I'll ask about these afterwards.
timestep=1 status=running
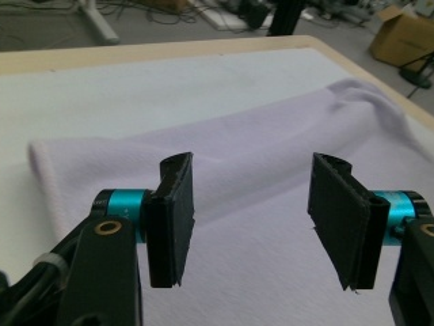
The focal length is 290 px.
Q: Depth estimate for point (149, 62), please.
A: Roughly 33.3 centimeters.
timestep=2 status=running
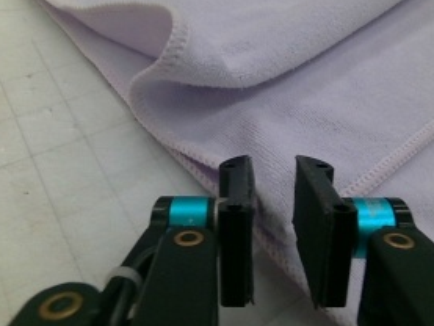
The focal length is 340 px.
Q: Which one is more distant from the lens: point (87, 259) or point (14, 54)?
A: Point (14, 54) lies farther out.
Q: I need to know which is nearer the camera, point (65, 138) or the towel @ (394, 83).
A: Closer: point (65, 138)
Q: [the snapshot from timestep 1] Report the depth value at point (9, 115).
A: 22.9 centimeters.
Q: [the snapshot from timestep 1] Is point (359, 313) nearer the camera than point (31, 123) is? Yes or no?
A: yes
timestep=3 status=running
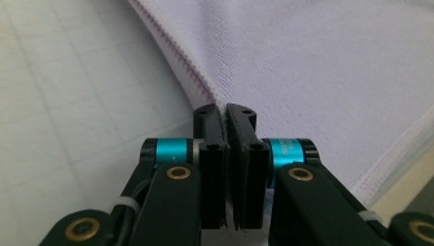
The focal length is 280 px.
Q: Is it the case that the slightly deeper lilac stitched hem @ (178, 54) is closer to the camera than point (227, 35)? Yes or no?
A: yes
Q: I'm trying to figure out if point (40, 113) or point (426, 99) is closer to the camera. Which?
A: Point (40, 113), it seems.
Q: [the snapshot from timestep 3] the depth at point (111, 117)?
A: Depth: 11.1 centimeters.
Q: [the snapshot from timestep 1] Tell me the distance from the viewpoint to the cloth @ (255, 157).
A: Looks like 24.3 centimeters.
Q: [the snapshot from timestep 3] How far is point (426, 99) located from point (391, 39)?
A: It's about 5.6 centimeters.
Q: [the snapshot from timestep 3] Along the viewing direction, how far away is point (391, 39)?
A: I'd estimate 22.8 centimeters.
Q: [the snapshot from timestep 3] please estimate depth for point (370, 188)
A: Depth: 13.1 centimeters.
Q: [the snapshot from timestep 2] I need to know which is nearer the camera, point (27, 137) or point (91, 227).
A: Closer: point (91, 227)
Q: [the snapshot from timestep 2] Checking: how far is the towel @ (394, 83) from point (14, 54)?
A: They're about 19.1 centimeters apart.
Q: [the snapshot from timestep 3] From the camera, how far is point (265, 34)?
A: Approximately 17.1 centimeters.
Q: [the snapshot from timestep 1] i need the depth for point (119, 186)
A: Looks like 20.6 centimeters.
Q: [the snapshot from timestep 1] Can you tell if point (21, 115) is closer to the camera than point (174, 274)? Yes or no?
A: no
